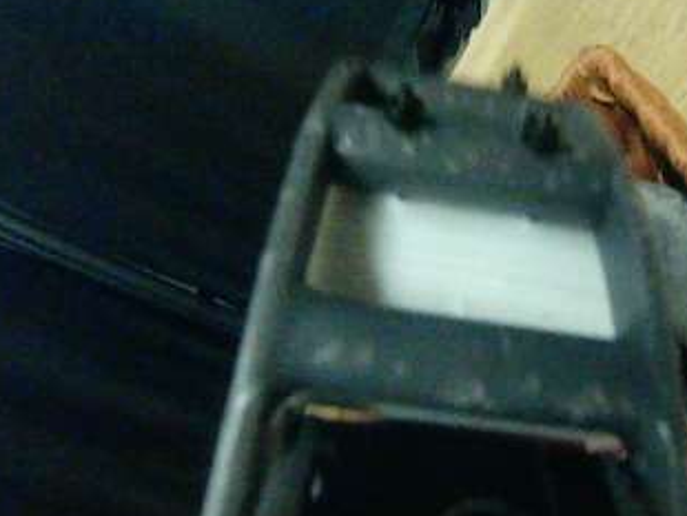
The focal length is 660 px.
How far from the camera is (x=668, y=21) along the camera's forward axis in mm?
299

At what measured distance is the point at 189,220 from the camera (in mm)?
651

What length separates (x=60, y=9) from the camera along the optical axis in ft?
1.759

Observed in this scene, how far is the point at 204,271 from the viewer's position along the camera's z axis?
2.235ft

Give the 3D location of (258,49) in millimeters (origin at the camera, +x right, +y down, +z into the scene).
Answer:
(-89, -195, 578)

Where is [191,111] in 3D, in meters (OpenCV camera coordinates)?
(-0.151, -0.139, 0.597)

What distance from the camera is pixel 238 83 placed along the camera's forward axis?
0.591 m

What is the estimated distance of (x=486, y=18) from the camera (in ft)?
1.761

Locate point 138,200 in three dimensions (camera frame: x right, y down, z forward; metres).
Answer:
(-0.205, -0.058, 0.631)

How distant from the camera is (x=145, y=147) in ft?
1.989

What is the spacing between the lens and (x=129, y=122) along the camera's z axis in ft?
1.944

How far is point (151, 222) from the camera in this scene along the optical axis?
64.4cm
